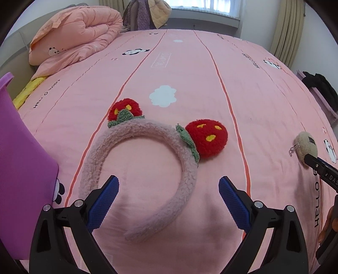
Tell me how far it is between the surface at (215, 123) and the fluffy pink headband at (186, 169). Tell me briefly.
Estimated: 8.0 cm.
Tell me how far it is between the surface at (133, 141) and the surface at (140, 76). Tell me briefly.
Estimated: 21.9 cm.
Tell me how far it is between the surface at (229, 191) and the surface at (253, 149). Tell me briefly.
Estimated: 13.4 cm.
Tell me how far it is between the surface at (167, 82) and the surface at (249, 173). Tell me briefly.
Estimated: 26.3 cm.
